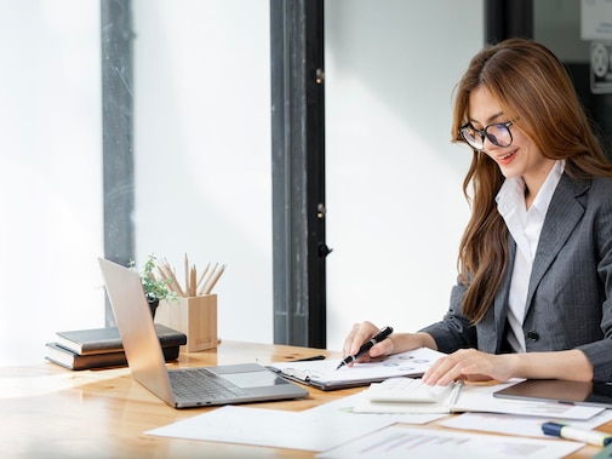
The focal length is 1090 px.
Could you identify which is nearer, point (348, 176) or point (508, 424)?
point (508, 424)

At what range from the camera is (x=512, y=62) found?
2.45 metres

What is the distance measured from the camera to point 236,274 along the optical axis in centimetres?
363

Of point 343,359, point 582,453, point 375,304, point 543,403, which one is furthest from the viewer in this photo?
point 375,304

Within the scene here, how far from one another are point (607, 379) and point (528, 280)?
1.36 ft

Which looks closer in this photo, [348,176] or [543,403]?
[543,403]

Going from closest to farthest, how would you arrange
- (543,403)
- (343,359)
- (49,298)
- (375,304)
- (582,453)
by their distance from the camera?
(582,453), (543,403), (343,359), (49,298), (375,304)

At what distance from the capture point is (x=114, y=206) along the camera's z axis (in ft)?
10.4

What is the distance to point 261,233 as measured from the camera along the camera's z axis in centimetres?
370

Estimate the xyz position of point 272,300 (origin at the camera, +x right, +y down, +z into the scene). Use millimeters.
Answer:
(-117, 247, 3762)

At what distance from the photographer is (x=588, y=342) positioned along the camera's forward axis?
240cm

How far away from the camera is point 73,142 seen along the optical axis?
3.04 m

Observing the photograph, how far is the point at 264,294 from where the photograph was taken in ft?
12.2

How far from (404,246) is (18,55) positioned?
190 cm

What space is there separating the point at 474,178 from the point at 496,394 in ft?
2.84

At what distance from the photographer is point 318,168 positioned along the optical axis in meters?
3.74

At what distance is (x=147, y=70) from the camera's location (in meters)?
3.26

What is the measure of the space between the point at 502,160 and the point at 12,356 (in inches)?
55.3

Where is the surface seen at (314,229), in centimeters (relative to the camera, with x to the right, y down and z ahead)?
(3, 0, 374)

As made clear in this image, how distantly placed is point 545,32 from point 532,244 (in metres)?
2.14

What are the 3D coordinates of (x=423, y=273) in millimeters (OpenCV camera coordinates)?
(468, 174, 4325)

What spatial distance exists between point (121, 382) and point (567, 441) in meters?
1.00

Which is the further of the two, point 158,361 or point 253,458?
point 158,361
